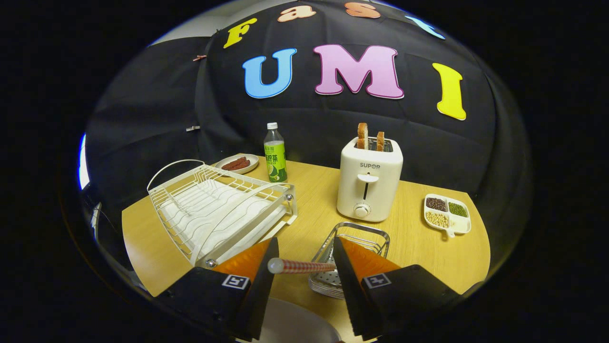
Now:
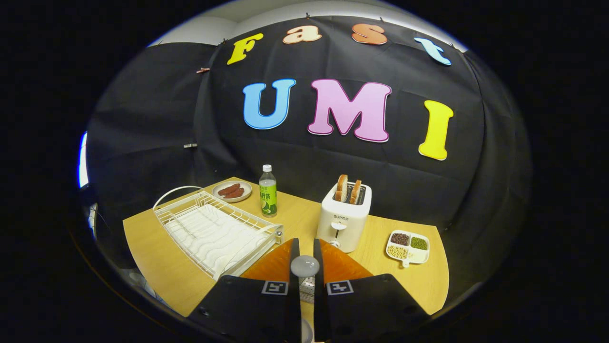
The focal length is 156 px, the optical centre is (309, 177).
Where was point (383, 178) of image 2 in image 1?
[405, 137]
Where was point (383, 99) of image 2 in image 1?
[390, 59]
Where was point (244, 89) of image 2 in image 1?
[244, 65]
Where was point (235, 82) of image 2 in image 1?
[234, 60]
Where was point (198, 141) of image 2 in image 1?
[200, 123]
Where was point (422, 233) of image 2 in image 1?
[457, 198]
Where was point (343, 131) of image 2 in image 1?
[354, 89]
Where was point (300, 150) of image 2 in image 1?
[310, 114]
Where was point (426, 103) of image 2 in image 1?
[434, 65]
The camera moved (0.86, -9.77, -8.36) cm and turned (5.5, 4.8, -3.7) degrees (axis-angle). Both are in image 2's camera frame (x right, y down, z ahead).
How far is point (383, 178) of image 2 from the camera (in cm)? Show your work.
Match in image 1: (405, 137)
Lens distortion: too large to triangulate
Depth ≈ 61.6 cm
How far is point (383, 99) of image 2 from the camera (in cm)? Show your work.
Match in image 1: (390, 59)
Lens distortion: too large to triangulate
Depth ≈ 50.4 cm
